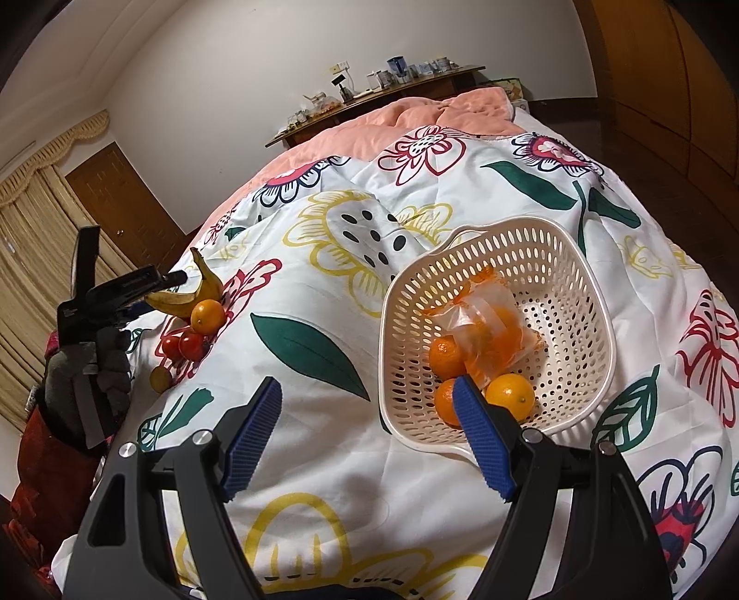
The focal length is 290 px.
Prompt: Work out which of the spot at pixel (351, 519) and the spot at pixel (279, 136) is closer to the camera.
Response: the spot at pixel (351, 519)

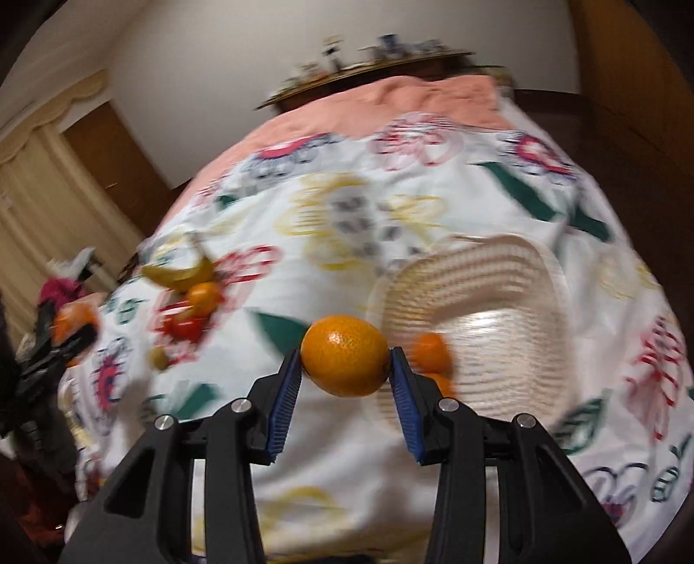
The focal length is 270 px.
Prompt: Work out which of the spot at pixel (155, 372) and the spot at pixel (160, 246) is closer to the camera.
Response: the spot at pixel (155, 372)

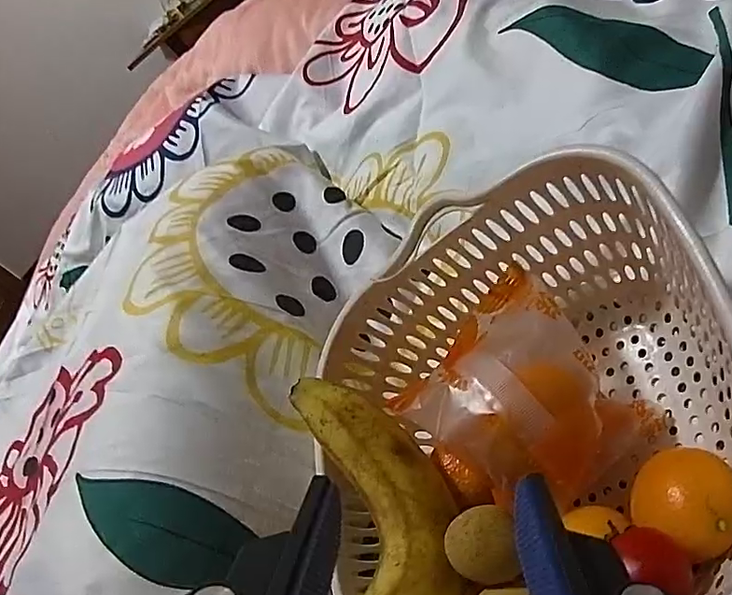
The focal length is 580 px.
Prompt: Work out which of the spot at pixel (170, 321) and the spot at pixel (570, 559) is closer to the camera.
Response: the spot at pixel (570, 559)

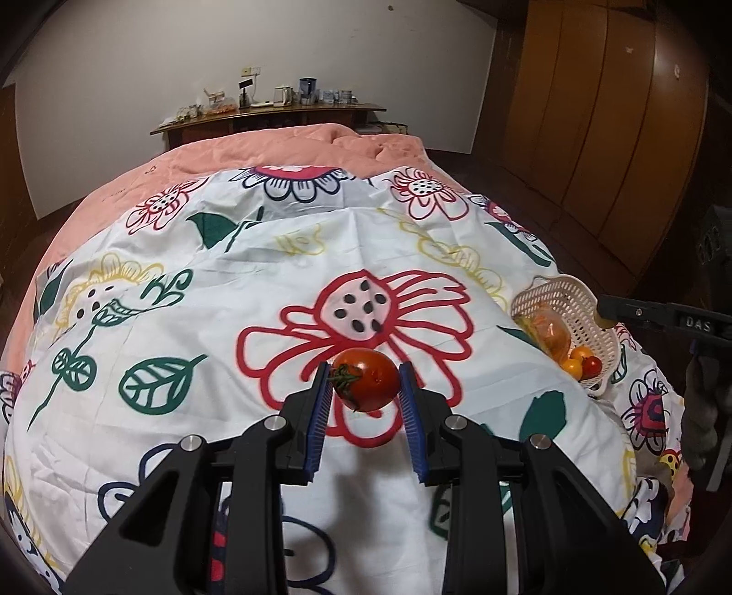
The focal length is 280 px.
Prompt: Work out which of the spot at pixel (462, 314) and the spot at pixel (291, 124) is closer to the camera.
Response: the spot at pixel (462, 314)

